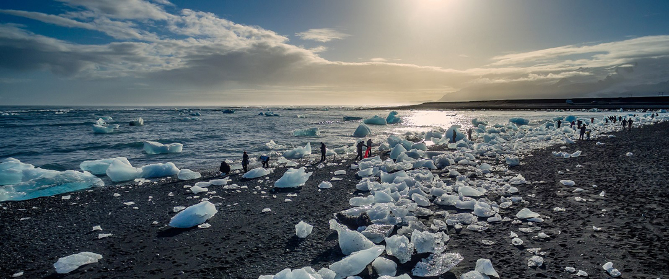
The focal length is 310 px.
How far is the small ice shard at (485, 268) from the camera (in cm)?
454.3
